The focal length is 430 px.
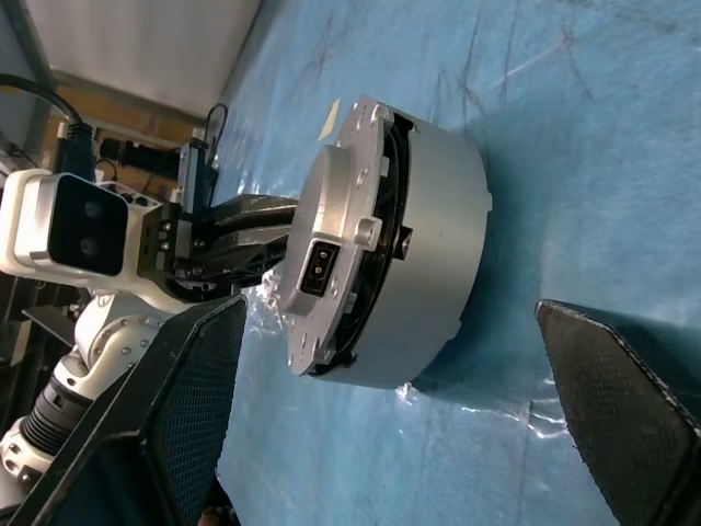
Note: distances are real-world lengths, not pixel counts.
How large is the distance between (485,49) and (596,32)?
0.157 feet

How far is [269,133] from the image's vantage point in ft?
1.616

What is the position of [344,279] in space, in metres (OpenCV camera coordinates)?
(0.000, 0.003, 0.107)

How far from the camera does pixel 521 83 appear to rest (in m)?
0.139

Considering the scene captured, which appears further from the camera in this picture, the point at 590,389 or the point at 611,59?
the point at 611,59

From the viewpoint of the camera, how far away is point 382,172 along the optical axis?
108 mm

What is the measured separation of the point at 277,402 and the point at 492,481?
0.178 meters

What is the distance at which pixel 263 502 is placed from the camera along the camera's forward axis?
0.861 ft

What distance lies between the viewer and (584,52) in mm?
121

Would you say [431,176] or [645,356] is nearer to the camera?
[645,356]

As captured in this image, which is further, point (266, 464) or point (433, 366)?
point (266, 464)

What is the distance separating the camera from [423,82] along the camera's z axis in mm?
195

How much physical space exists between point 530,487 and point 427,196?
7.7cm

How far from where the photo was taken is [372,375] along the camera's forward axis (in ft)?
0.405

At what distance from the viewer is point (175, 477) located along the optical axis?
0.064 m

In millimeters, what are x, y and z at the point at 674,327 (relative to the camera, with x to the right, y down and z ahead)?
(67, 12, 88)

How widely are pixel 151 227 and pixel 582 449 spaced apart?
20.3 centimetres

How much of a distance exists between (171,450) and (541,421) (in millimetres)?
88

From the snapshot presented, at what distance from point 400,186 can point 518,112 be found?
57 mm

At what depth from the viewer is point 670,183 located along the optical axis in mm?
93

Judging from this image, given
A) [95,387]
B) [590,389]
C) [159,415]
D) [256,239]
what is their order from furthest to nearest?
[95,387] > [256,239] > [590,389] > [159,415]

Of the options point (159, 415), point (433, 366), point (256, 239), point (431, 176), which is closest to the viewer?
point (159, 415)

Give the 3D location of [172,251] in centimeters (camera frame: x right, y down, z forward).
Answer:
(-8.3, -0.7, 20.8)
